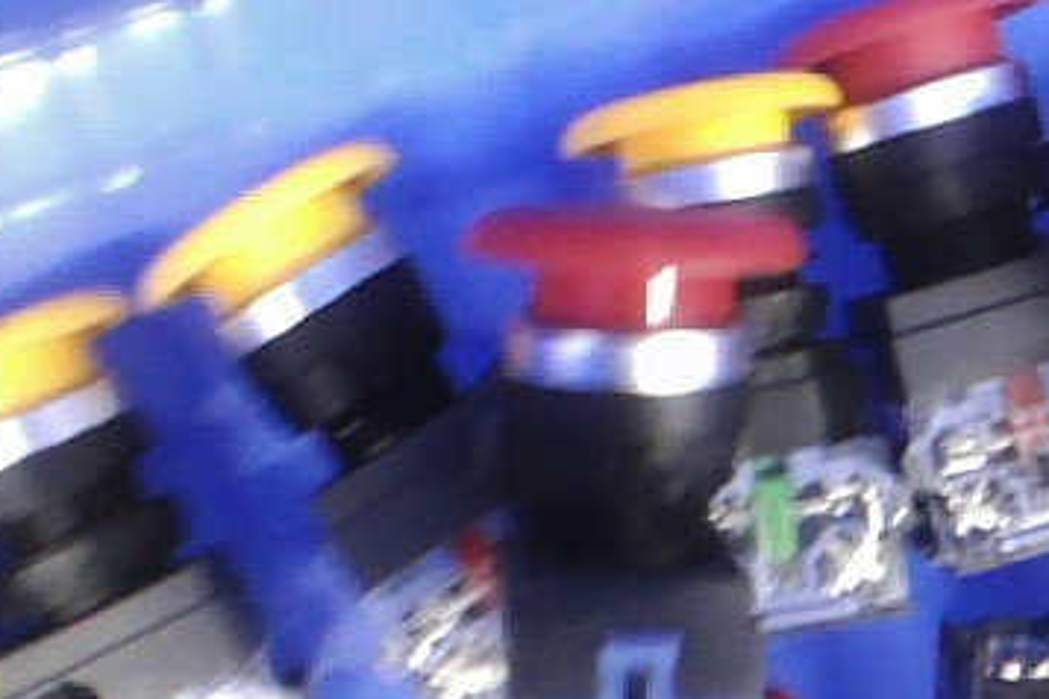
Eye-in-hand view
| the yellow button at (298, 215) measured length (centimetres) | 4 |
| depth to the yellow button at (298, 215) (centimetres) | 18 |
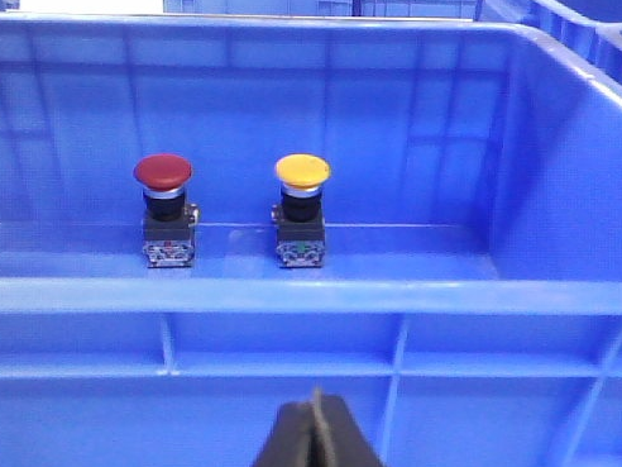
| depth to the yellow button at (300, 170) (centimetres) | 40 |
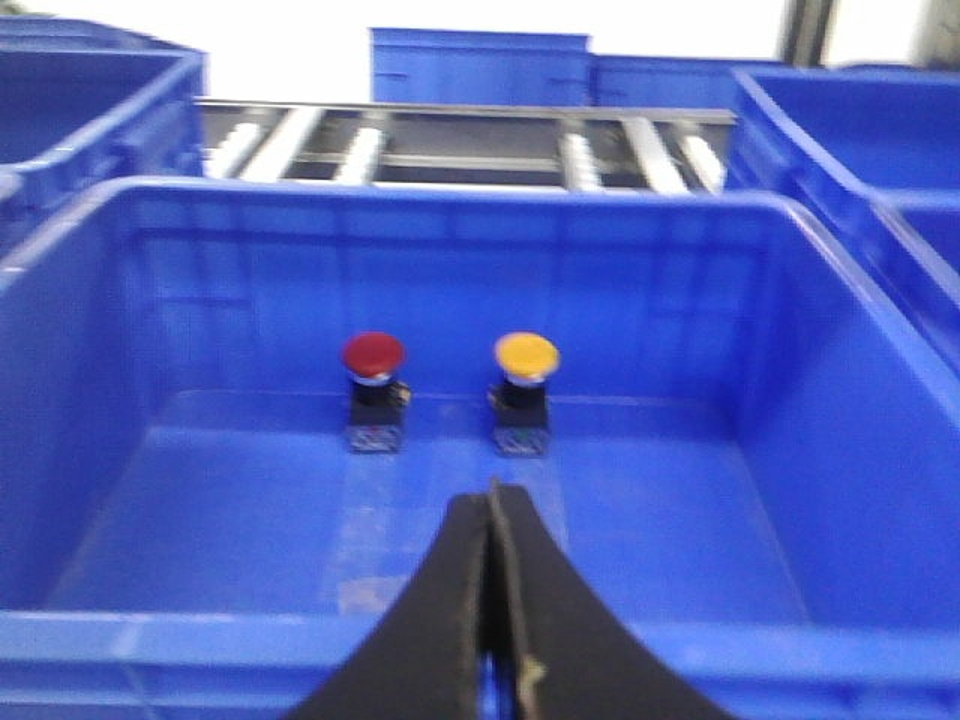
| depth to the yellow button at (528, 356) (centimetres) | 42 |
